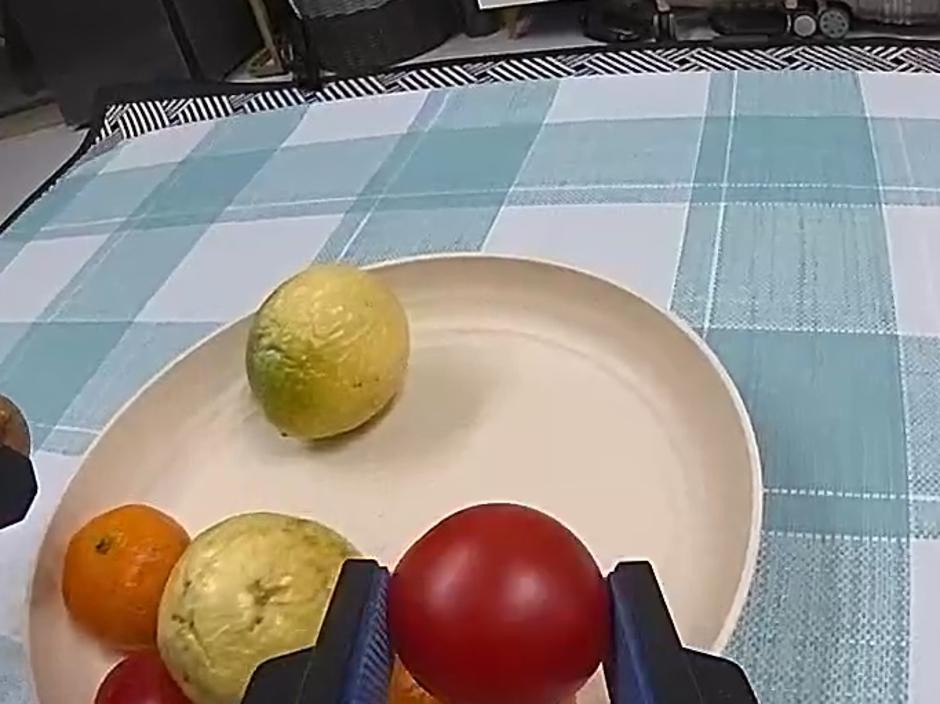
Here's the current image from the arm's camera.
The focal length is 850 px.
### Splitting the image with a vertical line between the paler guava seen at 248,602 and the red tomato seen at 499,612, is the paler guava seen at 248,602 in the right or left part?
Left

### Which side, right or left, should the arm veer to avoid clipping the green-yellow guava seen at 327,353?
Right

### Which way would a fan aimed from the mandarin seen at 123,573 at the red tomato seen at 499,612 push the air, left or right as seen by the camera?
Right

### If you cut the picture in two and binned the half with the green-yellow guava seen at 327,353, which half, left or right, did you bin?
Left

